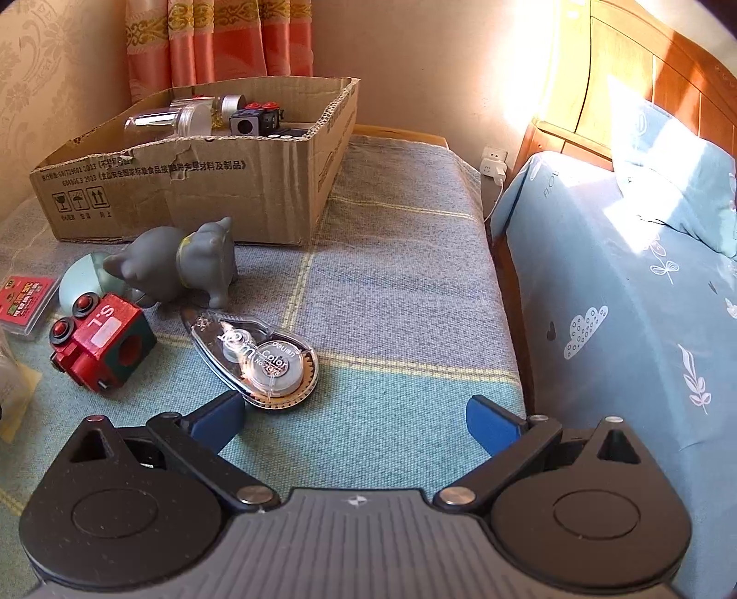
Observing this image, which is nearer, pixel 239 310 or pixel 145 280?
pixel 145 280

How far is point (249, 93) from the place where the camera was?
34.4 cm

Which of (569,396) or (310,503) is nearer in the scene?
(310,503)

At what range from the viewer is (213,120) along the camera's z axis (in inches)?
13.35

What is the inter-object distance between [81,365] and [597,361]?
64.0 cm

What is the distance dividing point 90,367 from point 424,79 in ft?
3.61

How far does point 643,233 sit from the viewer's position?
552 millimetres

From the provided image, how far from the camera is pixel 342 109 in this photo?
248 millimetres

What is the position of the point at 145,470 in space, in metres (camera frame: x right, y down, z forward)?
(-0.044, 0.032, 0.057)

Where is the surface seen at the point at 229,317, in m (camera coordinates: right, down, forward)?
(-0.069, 0.001, 0.177)

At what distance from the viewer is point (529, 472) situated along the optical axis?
0.223 ft

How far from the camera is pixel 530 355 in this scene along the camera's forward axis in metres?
0.70

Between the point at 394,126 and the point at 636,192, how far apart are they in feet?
2.50

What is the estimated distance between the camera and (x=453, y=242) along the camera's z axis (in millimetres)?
249

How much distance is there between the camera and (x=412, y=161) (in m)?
0.34

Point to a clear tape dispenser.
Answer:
[258,357]

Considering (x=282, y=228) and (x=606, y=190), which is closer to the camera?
(x=282, y=228)

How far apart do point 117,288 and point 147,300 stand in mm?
29
